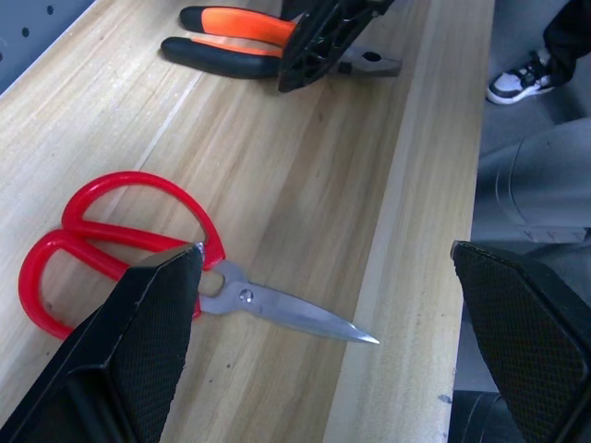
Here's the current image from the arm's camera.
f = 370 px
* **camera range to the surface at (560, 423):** 0.061 m
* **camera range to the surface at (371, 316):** 0.175 m
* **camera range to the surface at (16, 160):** 0.202 m
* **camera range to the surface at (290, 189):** 0.203 m
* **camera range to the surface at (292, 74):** 0.214 m
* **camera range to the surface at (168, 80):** 0.236 m
